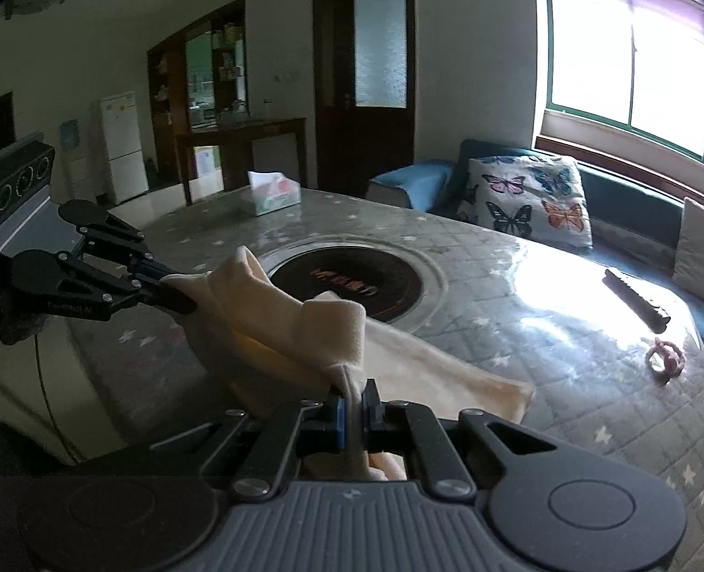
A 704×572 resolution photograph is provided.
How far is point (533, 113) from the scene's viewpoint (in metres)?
1.628

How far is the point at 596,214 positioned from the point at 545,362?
65.70 inches

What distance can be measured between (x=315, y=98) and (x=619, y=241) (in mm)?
2333

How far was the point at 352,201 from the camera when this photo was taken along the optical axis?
0.830 m

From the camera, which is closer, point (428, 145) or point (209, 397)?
point (209, 397)

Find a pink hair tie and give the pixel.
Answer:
(665, 359)

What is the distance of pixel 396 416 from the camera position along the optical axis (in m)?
0.097

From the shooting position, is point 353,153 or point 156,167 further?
point 156,167

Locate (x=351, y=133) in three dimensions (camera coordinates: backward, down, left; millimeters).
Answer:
(-2610, -1248, 7)

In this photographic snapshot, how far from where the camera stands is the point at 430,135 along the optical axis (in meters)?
2.062

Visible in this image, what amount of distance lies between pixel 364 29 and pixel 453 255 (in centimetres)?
260.8

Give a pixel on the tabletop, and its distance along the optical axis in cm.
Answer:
(490, 323), 40.7 cm

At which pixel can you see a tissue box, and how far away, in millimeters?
(271, 193), 761 millimeters

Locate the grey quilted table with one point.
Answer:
(536, 281)

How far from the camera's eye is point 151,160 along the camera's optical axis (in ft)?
13.197

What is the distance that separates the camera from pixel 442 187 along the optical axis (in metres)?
1.776

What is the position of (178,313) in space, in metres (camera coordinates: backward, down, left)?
(-0.232, 0.019, 0.129)

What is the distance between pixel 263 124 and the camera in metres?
2.384

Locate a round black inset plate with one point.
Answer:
(352, 281)

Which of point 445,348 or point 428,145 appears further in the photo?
point 428,145

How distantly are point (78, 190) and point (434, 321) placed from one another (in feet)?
16.022

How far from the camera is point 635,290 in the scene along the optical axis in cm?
44.6

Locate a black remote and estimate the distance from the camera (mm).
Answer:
(635,299), 440 mm
